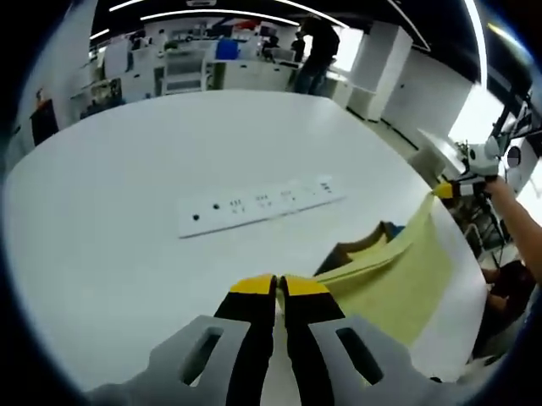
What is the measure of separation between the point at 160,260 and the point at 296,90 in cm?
225.4

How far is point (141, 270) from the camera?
0.155 m

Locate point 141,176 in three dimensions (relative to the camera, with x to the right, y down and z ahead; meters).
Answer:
(-0.235, -0.040, 0.242)

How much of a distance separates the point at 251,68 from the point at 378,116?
3.328 metres

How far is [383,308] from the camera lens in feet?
0.583

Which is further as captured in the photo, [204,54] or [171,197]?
[204,54]

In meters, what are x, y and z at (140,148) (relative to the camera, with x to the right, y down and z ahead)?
(-0.292, -0.108, 0.285)

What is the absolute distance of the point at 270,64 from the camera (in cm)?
164.0

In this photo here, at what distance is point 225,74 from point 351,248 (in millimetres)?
2016

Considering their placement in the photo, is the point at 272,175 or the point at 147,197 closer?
the point at 147,197

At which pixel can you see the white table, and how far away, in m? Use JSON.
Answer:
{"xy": [169, 152], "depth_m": 0.295}

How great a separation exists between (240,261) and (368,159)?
436 millimetres

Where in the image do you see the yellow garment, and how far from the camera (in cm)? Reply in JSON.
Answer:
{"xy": [397, 279], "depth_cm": 21.0}

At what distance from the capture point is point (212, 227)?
22.0cm

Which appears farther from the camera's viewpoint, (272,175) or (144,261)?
(272,175)

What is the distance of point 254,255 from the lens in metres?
0.210

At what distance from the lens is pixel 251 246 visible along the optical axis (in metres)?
0.217

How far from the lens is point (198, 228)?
21.4 centimetres

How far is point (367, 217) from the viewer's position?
299mm
